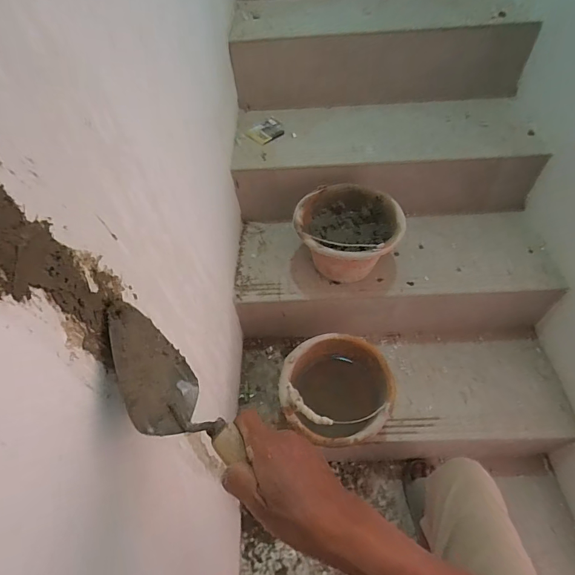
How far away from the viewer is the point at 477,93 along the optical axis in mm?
1067

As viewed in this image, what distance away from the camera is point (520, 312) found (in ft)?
3.20

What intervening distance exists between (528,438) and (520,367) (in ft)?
0.56

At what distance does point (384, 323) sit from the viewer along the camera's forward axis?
3.522 feet

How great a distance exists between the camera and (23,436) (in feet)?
0.79

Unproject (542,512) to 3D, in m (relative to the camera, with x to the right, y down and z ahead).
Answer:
(0.632, 0.558, 0.943)

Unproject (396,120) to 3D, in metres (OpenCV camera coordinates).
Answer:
(0.298, -0.457, 1.043)

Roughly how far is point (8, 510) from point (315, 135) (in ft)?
3.29

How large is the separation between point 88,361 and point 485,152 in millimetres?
1021

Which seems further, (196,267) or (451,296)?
(451,296)

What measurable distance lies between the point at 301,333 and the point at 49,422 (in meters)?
0.80

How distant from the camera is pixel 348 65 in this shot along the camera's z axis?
1014 mm

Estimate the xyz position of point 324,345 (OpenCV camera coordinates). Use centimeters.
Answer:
(8.6, 13.6, 89.2)

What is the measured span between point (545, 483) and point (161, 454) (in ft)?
3.25

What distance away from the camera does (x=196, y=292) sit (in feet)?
2.11

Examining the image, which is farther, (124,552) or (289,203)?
(289,203)

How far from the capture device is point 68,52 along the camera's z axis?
30.4 centimetres

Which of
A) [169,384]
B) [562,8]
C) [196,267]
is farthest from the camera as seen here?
[562,8]

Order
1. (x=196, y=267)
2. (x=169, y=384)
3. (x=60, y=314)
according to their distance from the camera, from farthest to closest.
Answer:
(x=196, y=267) > (x=169, y=384) > (x=60, y=314)

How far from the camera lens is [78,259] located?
0.31 m

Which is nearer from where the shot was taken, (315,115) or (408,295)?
(408,295)

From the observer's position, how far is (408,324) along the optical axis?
104.5 cm

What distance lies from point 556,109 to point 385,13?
1.650 ft
